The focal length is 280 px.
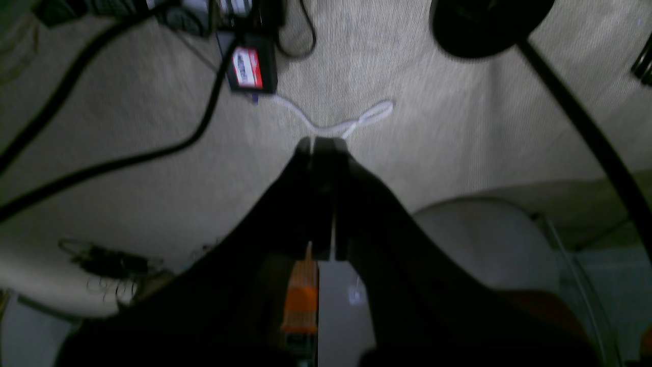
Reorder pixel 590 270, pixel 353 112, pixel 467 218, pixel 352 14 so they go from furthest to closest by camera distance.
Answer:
pixel 590 270
pixel 467 218
pixel 353 112
pixel 352 14

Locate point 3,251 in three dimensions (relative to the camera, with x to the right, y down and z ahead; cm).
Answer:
(-169.3, 35.5, 142.8)

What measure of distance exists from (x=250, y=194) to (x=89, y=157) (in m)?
0.475

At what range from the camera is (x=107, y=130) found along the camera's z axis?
715mm

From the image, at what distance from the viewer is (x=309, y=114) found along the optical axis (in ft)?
2.229

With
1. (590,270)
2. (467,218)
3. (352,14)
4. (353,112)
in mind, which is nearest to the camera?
(352,14)

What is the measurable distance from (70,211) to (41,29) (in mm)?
849

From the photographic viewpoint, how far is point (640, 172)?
893mm

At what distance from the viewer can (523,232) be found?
0.917 meters

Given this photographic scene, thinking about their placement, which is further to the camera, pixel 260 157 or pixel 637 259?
pixel 637 259

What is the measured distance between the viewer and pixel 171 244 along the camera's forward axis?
54.10 inches

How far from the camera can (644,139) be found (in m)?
0.763

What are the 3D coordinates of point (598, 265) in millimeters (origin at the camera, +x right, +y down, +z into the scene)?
(1312, 395, 1326)

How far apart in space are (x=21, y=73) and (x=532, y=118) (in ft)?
3.819

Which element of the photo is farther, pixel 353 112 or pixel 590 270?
pixel 590 270

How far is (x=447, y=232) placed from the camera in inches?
37.62

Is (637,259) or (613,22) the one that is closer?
(613,22)

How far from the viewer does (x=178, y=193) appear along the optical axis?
0.978 m

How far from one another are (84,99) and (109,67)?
5.35 inches

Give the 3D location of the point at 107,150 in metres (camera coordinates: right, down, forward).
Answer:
(-0.617, -0.094, 0.780)

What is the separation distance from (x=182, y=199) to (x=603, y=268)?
1.905 meters

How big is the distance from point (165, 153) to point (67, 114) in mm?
226

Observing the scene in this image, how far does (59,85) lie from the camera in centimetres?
60.0
